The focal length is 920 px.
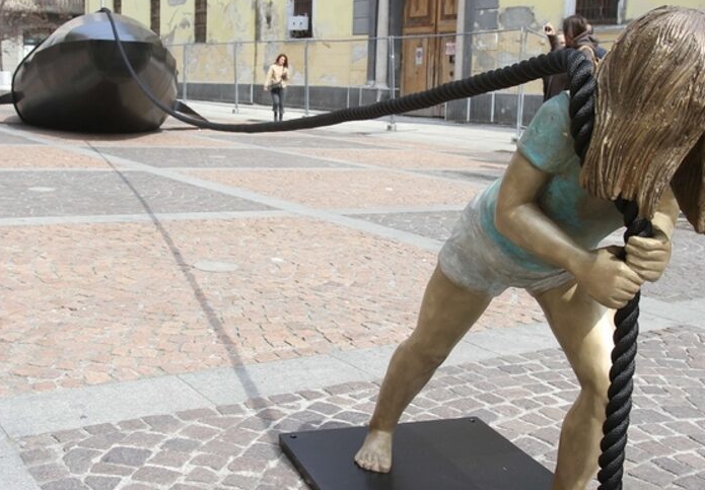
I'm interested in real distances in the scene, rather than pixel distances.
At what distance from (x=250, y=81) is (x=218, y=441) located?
2536 cm

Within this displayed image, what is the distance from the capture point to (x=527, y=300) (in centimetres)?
517

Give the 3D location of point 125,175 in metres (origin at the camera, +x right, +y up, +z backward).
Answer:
(-2.39, 0.74, -9.73)

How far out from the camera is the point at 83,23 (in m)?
13.2

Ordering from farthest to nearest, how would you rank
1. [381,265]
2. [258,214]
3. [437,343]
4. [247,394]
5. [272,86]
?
[272,86]
[258,214]
[381,265]
[247,394]
[437,343]

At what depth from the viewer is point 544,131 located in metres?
1.99

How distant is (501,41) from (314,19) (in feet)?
25.5

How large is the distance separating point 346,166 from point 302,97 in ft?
46.8

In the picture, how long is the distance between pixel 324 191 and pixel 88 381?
576cm

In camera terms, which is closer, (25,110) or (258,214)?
(258,214)

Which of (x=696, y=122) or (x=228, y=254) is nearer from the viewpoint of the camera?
(x=696, y=122)

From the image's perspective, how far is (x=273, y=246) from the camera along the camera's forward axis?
20.7ft

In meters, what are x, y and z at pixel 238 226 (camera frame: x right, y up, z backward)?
(-0.86, 0.14, -6.99)

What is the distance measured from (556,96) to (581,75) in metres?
0.16

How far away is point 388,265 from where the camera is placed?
591cm

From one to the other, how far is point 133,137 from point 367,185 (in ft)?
18.3

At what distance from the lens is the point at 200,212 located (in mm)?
7557

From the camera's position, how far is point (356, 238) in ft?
22.0

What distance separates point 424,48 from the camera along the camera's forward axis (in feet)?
72.7

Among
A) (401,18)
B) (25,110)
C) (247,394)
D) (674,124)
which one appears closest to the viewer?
(674,124)

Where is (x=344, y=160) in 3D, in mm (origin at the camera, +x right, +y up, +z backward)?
(-109, 1137, -12453)

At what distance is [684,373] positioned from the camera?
3978 mm

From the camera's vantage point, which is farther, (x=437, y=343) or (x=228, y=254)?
(x=228, y=254)
